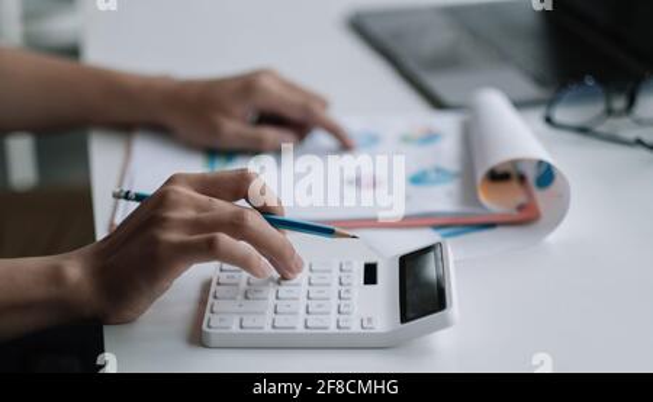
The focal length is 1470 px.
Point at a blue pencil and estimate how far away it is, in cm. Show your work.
Position in the image: (267, 216)
Edge pixels: (113, 193), (357, 237)
Apparent size = √((357 - 113)² + (237 - 193)²) = 248 px
True size ≈ 14.9 cm
Distance from the camera = focal length · true size / apparent size = 1470 · 14.9 / 248 = 88.3 cm
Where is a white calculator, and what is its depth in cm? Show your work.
Position in the image: (333, 304)
Edge pixels: (205, 318), (452, 289)
Apparent size = √((452 - 205)² + (318 - 289)²) = 249 px
True size ≈ 14.3 cm
Distance from the camera = focal length · true size / apparent size = 1470 · 14.3 / 249 = 84.4 cm
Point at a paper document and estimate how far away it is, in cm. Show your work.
Position in the image: (428, 177)
Edge pixels: (128, 164), (563, 177)
Apparent size = √((563 - 128)² + (177 - 164)²) = 435 px
True size ≈ 30.1 cm
Distance from the camera = focal length · true size / apparent size = 1470 · 30.1 / 435 = 101.7 cm
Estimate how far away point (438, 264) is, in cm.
85.9
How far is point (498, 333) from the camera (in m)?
0.844
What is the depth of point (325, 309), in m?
0.845
